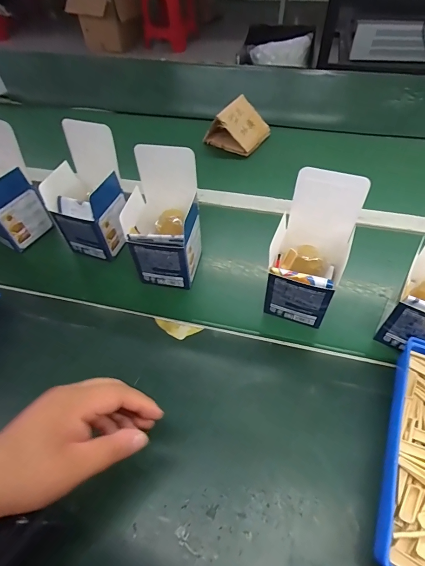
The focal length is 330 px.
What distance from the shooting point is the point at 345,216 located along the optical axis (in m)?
0.397

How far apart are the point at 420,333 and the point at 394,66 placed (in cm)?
206.4

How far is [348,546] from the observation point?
311 mm

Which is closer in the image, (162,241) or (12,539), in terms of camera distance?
(12,539)

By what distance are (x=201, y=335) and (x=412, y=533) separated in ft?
0.964

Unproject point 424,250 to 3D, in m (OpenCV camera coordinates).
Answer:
(0.259, -0.039, 0.402)

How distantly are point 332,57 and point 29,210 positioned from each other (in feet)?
7.299

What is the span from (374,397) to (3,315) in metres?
0.498

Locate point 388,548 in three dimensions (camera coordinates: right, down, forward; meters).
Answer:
(0.149, 0.225, 0.280)

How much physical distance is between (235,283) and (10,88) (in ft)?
3.273

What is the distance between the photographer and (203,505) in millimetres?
341

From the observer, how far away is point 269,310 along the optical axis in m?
0.468

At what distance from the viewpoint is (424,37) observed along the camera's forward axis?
164.9 cm

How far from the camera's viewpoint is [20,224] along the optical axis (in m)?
0.540

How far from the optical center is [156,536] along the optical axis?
1.044 feet

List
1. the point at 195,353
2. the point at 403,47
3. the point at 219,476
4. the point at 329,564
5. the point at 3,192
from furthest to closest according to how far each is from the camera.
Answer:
the point at 403,47, the point at 3,192, the point at 195,353, the point at 219,476, the point at 329,564

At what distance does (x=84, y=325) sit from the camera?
458mm

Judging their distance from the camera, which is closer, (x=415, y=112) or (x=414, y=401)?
(x=414, y=401)

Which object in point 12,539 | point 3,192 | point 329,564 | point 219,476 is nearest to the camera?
point 12,539

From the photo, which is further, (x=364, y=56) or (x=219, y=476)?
(x=364, y=56)

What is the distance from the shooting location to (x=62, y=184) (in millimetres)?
517

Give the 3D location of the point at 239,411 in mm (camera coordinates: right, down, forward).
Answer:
(33, 159, 408)

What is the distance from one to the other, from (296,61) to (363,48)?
2.027ft
